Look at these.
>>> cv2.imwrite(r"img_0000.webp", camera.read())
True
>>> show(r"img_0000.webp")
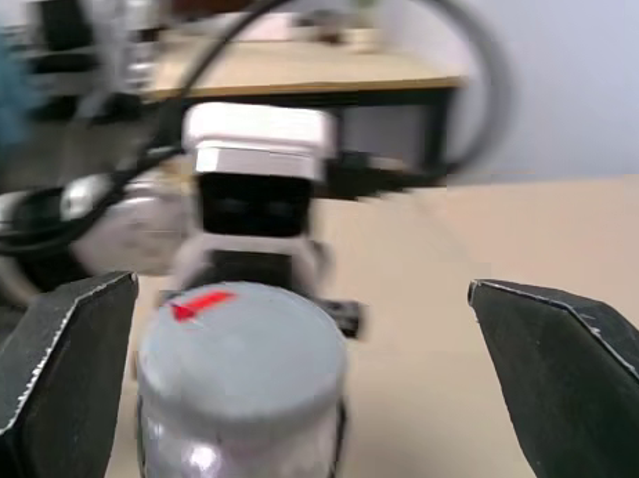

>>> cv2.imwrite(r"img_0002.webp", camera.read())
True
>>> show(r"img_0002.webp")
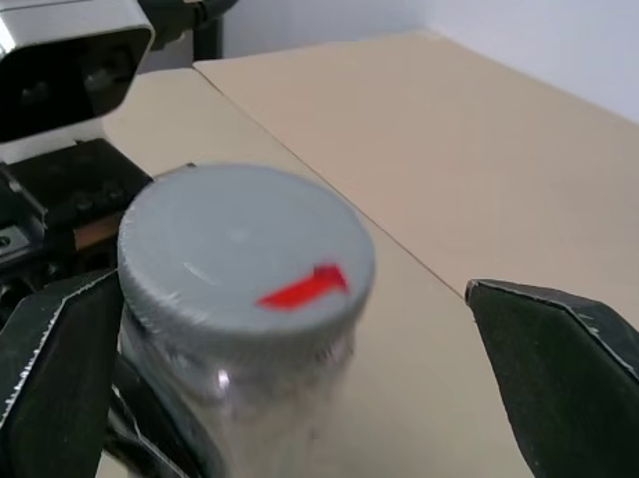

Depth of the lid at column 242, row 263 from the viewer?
94mm
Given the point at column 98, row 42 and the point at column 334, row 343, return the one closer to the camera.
the point at column 334, row 343
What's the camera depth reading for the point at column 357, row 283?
97mm
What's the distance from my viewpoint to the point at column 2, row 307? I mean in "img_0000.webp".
286mm
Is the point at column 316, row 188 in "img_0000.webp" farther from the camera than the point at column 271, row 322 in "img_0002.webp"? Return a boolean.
true
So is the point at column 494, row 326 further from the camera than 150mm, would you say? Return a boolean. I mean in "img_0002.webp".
false
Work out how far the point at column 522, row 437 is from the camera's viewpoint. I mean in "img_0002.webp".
89mm
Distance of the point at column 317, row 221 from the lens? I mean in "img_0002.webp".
108mm
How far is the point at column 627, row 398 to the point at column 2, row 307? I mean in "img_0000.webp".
307mm
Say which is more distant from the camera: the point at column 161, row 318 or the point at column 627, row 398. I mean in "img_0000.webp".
the point at column 161, row 318
